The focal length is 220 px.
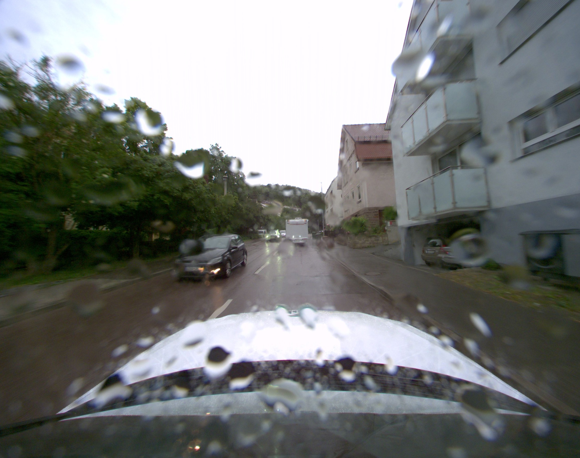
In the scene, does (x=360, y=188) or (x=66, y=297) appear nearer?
(x=66, y=297)

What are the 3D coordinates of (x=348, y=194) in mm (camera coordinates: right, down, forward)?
(6033, -3685, 24164)

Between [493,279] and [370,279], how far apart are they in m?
2.76

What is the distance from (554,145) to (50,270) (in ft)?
51.9

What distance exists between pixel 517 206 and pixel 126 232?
20.9 m

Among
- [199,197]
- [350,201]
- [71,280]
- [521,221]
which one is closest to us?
[521,221]

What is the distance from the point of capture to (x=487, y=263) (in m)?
6.23

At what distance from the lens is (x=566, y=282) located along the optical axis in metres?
4.72

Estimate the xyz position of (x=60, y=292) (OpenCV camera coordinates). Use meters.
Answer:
(-6.05, 1.65, 5.61)

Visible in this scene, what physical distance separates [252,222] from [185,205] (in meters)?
24.4

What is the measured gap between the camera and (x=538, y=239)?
180 inches

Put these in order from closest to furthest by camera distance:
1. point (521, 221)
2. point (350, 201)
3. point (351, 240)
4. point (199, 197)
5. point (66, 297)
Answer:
point (66, 297), point (521, 221), point (199, 197), point (351, 240), point (350, 201)

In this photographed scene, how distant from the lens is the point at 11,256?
8.47 meters

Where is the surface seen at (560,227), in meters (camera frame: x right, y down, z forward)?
(5.95, 0.00, 4.85)

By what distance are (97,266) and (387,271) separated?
12778 millimetres

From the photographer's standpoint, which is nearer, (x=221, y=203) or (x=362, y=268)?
(x=362, y=268)

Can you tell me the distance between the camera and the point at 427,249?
34.9 feet

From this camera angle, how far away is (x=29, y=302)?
4871mm

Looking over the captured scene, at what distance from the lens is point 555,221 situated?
4.93 meters

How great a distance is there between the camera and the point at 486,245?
266 inches

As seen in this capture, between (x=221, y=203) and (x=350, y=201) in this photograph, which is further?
(x=350, y=201)

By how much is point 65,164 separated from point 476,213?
13.5 meters

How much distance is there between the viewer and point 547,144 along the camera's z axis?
517cm
